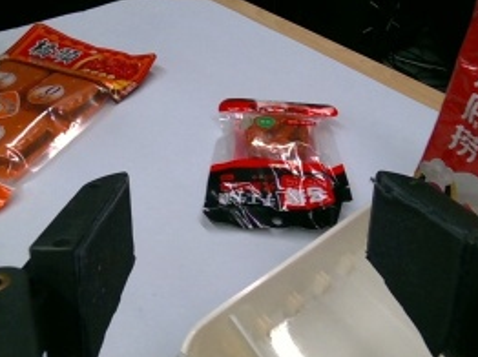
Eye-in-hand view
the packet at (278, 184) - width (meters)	0.112
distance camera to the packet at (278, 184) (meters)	0.327
